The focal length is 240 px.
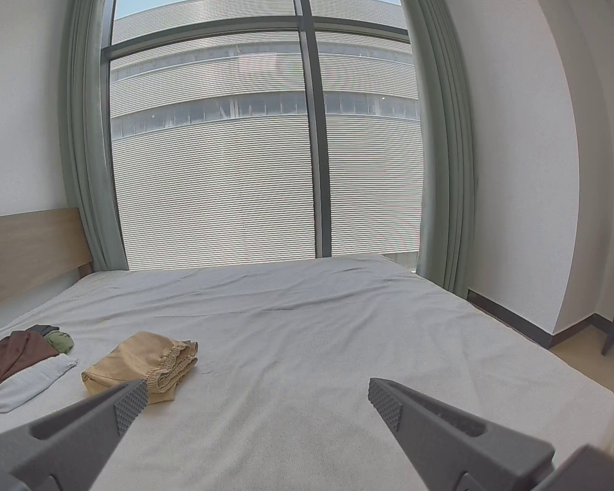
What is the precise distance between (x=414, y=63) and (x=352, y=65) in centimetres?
44.1

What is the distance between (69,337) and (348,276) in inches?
45.99

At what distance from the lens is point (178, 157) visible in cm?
136.1

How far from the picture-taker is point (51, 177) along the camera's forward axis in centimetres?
92.2

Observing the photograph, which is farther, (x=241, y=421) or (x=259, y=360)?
(x=259, y=360)

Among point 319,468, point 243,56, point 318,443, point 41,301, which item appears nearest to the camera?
point 319,468

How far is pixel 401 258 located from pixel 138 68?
7.508 feet

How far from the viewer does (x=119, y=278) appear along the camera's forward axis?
1123 mm

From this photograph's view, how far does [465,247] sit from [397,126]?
92.1 centimetres

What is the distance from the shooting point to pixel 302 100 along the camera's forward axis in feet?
4.834

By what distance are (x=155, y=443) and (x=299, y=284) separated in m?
0.841

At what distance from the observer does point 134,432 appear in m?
0.286

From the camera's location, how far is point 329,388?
0.453m

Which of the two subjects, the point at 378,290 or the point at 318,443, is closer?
the point at 318,443

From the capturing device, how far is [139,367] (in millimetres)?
407

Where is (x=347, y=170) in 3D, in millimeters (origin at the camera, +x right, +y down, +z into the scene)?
(262, -472, 1499)

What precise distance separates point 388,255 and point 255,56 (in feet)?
5.321

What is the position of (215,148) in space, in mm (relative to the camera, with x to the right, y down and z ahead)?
(-566, -635, 1405)

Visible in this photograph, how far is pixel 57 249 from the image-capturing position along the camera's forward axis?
89.8 centimetres

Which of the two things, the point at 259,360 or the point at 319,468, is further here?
the point at 259,360

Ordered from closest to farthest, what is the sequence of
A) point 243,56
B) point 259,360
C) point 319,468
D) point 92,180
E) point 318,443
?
point 319,468 → point 318,443 → point 259,360 → point 92,180 → point 243,56

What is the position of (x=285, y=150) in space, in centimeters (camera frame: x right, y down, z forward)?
(-12.3, -61.6, 150.8)

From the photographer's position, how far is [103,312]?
2.306 feet
